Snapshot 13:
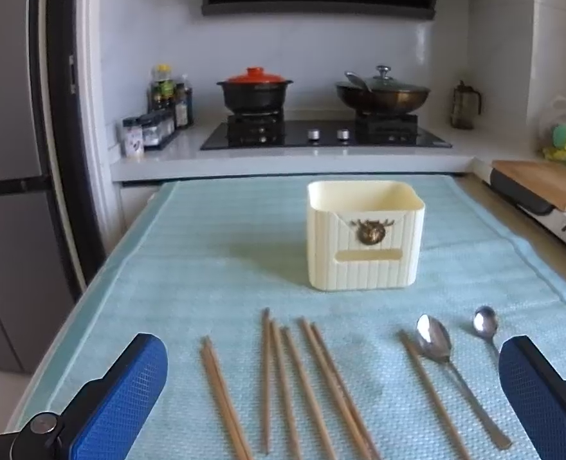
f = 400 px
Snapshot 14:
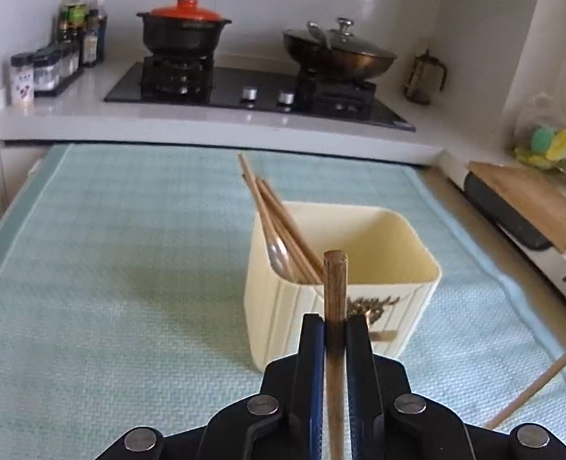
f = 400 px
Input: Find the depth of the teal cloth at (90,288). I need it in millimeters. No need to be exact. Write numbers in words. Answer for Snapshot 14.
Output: four hundred twenty-four millimetres
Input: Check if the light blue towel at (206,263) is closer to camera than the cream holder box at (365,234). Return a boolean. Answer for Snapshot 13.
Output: false
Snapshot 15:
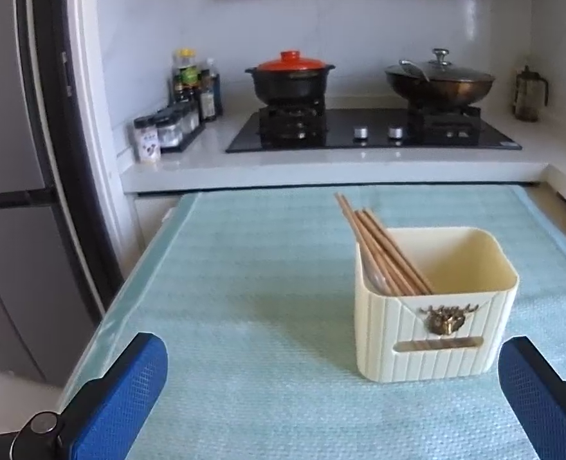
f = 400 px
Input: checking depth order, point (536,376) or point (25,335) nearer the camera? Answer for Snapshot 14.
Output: point (25,335)
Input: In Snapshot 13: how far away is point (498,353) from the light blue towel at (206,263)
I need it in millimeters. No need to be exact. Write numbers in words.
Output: four hundred sixty-seven millimetres
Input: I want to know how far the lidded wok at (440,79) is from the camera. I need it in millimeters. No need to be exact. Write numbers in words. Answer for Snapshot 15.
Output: eight hundred ninety millimetres
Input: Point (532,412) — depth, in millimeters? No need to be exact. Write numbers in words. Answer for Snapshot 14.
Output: three hundred fifty-four millimetres
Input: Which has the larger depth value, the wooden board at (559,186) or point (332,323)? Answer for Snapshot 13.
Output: the wooden board at (559,186)
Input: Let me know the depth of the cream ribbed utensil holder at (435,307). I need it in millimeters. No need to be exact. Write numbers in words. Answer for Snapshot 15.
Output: three hundred forty-six millimetres
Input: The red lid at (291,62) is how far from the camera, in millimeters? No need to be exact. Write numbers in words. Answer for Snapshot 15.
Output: one thousand fifteen millimetres
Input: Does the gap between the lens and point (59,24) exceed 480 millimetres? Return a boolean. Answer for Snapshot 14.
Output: true
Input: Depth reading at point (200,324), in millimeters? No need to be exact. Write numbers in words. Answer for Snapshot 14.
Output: four hundred sixteen millimetres
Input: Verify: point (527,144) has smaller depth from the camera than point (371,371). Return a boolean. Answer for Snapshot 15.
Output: false
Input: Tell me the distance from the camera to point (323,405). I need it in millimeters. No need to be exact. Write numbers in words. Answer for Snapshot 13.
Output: three hundred eighty millimetres
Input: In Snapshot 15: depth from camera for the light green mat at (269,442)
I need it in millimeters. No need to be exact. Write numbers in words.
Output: three hundred fifty-seven millimetres
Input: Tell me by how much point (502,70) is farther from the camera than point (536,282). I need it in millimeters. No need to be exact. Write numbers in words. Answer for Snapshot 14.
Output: three hundred fifty-nine millimetres
